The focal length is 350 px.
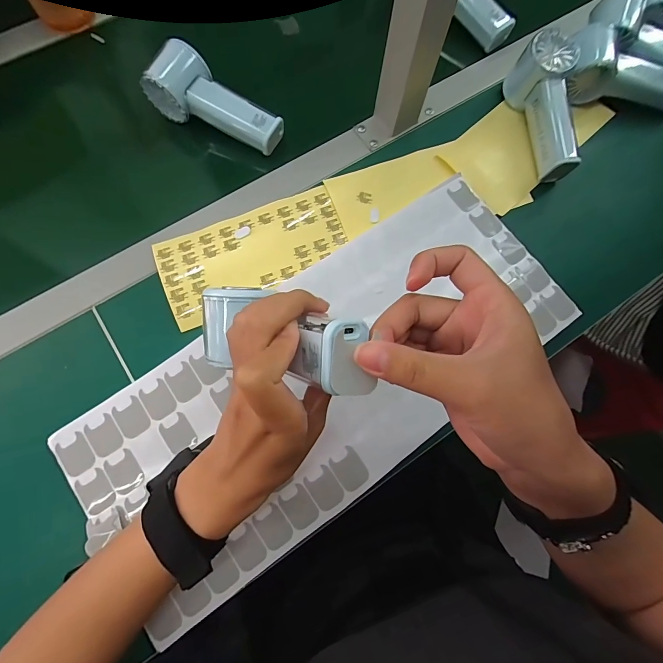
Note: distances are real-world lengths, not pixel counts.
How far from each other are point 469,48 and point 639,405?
720 millimetres

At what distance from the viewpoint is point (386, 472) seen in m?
0.30

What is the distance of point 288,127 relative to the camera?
0.66 meters

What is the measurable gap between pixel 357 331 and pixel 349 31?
619mm

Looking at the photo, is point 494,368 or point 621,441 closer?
point 494,368

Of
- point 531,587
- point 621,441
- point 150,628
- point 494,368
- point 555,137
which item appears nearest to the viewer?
point 494,368

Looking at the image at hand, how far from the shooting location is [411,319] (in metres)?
0.20

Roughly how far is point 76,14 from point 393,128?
410mm

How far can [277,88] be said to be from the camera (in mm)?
633

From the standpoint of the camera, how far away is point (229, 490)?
217 millimetres

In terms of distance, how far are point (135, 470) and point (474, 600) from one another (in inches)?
11.18

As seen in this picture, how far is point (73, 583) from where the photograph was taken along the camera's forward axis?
8.83 inches

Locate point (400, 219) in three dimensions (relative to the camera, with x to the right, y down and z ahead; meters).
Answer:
(0.075, -0.122, 0.377)

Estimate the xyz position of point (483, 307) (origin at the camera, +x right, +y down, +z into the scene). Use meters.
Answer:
(0.077, -0.013, 0.177)

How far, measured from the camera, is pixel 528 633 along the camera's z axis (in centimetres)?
20.1

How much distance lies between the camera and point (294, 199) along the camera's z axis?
38.5 centimetres

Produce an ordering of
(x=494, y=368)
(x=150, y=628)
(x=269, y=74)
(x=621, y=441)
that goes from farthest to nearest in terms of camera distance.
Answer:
(x=621, y=441) → (x=269, y=74) → (x=150, y=628) → (x=494, y=368)

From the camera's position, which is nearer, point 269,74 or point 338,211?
point 338,211

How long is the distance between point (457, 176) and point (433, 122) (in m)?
0.09

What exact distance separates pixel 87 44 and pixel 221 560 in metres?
0.67

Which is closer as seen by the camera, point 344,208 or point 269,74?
point 344,208

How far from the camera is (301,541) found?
293 mm

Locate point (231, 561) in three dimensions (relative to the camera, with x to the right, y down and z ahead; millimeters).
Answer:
(-83, 189, 287)
